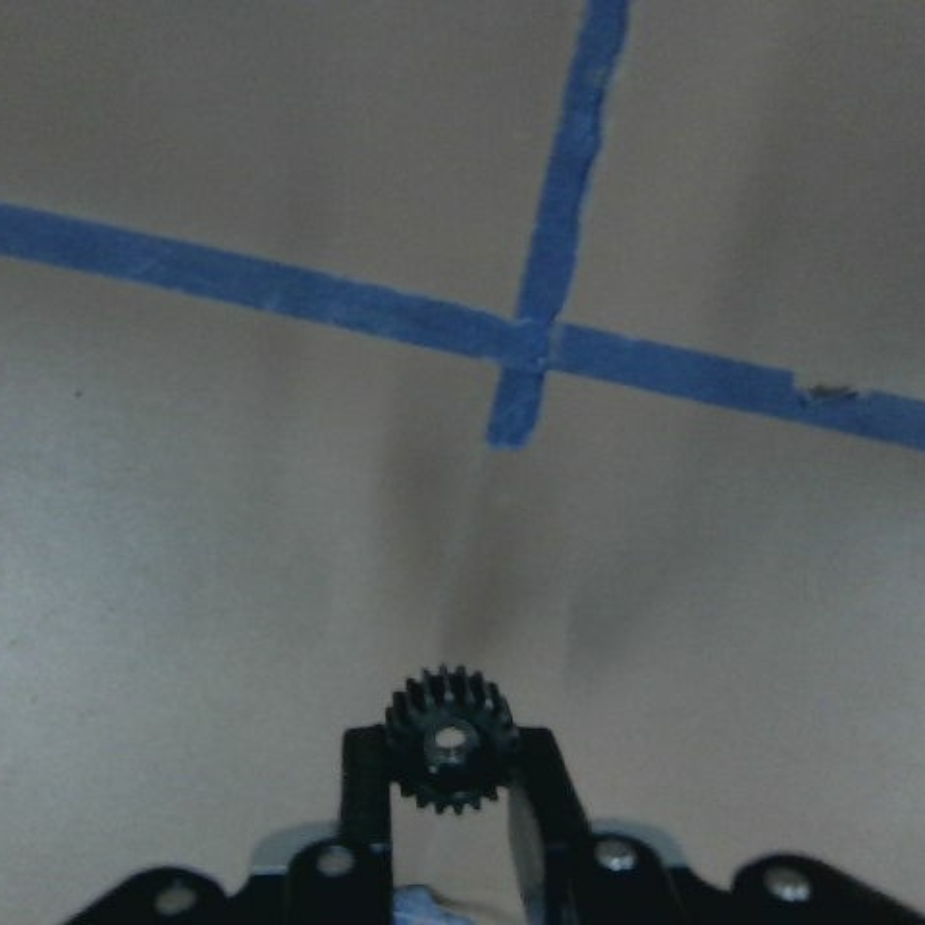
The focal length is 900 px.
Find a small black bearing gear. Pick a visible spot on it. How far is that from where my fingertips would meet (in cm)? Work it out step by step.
Where the fingertips would meet: pixel (447, 785), depth ≈ 16.0 cm
Small black bearing gear: pixel (440, 708), depth ≈ 14.7 cm
Forward = object depth − fingertip depth = 14.7 − 16.0 = -1.3 cm
Right of the fingertips ≈ -0.2 cm
Down from the fingertips ≈ -1.7 cm
Distance = √(forward² + right² + down²) = √((-1.3)² + (-0.2)² + (-1.7)²) = 2.1 cm
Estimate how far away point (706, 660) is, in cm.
19.5
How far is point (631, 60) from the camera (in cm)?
17.4
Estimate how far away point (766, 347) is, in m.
0.18
